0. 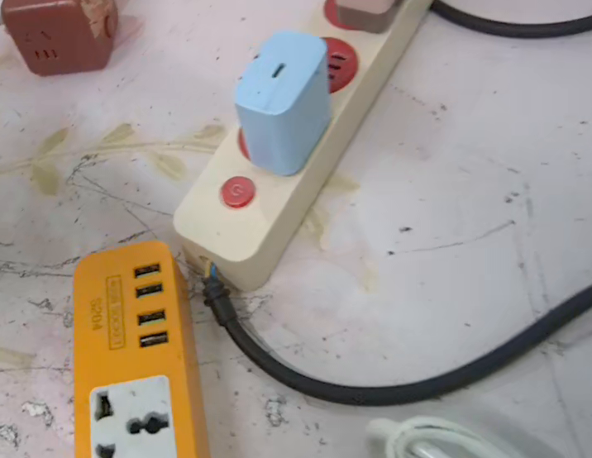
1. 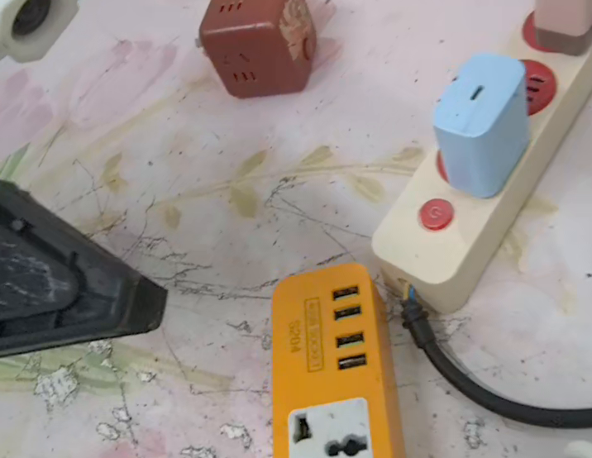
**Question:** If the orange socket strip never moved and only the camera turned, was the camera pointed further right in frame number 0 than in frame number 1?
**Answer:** yes

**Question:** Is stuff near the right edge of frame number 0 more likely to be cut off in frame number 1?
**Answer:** yes

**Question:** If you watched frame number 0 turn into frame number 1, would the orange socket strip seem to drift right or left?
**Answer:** right

